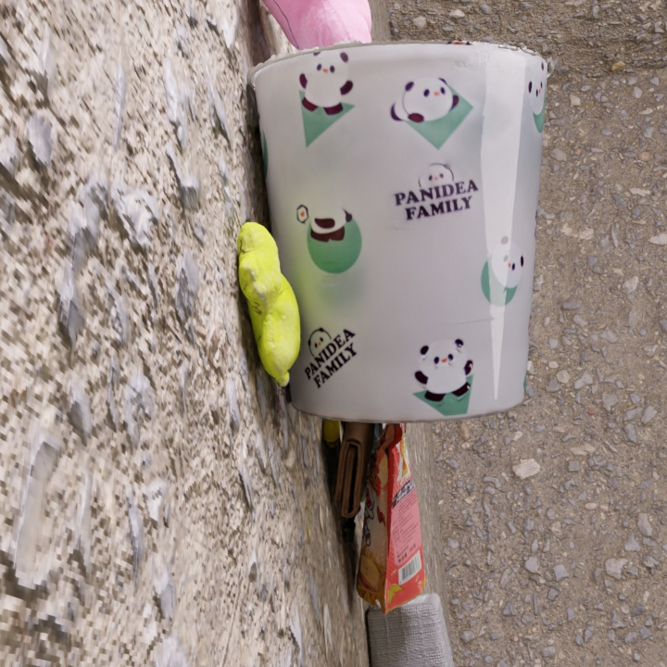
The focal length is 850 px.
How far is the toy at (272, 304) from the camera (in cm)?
56.6
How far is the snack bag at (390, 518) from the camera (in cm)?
84.5
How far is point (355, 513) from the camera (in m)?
0.918
